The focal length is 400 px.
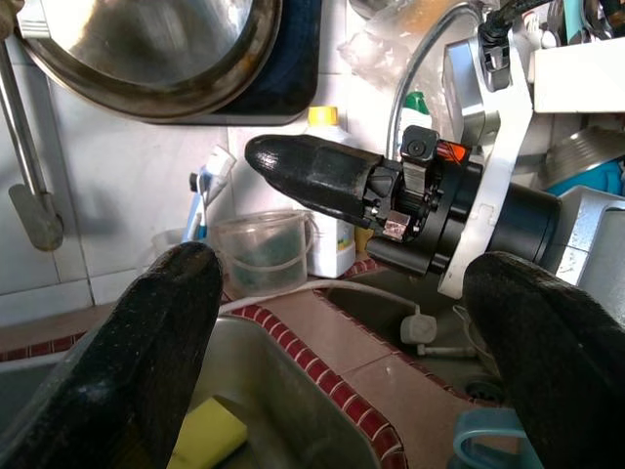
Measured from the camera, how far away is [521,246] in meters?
0.15

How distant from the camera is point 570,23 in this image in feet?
1.80

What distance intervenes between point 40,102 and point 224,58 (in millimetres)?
193

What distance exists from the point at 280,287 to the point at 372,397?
196mm

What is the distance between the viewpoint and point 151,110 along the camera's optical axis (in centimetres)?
42.1

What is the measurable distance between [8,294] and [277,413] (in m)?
0.32

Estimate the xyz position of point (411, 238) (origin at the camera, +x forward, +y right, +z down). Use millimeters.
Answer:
(163, 41, 3)

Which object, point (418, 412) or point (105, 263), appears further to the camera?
point (105, 263)

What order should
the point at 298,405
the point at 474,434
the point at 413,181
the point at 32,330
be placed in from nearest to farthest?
the point at 413,181 < the point at 474,434 < the point at 298,405 < the point at 32,330

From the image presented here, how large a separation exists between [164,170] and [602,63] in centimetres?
60.8

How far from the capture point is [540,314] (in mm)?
73

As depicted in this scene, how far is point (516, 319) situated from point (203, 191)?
0.39 m

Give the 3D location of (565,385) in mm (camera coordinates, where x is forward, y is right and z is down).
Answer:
(66, 43, 26)

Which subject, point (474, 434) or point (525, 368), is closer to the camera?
point (525, 368)

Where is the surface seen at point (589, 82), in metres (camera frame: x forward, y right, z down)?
(0.563, 0.398, -0.216)

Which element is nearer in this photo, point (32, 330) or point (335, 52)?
point (32, 330)

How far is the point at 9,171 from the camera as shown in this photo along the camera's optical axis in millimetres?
398

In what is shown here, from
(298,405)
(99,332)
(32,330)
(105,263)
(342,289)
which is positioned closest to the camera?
(99,332)

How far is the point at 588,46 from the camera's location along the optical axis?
1.799ft

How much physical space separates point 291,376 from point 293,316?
0.252 ft

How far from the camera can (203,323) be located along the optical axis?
0.291 ft

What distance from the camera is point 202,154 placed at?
50.2 centimetres

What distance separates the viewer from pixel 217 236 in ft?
1.51
